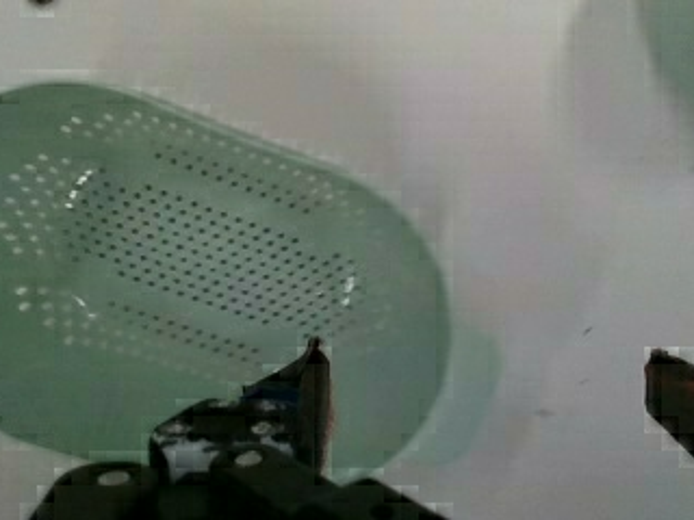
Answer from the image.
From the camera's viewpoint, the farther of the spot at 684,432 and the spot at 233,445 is the spot at 684,432.
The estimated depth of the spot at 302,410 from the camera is 12.2 centimetres.
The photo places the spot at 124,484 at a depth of 9.5 centimetres.
